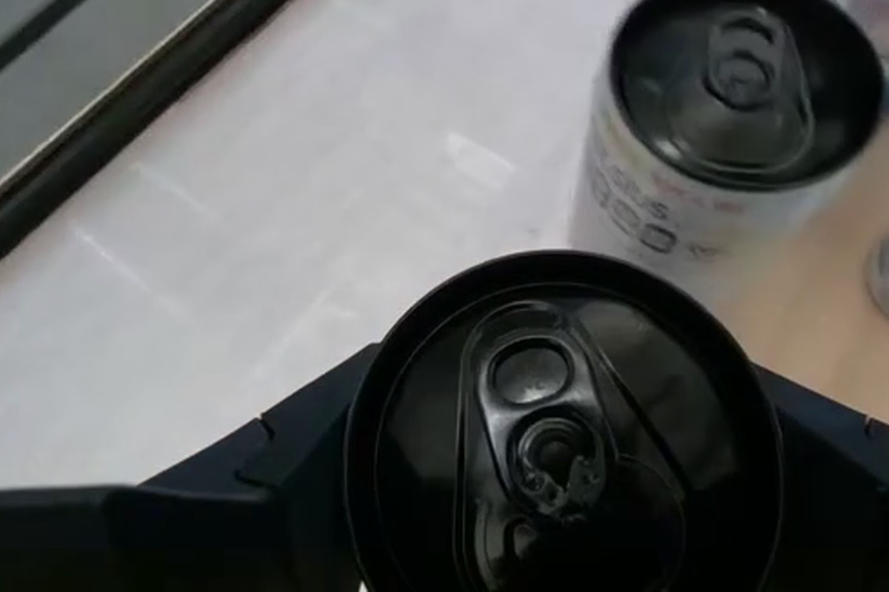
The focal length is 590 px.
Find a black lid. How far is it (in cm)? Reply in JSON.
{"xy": [563, 434], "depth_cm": 7.1}
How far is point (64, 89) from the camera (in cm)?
125.5
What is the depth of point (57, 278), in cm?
33.8
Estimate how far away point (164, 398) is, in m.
0.310
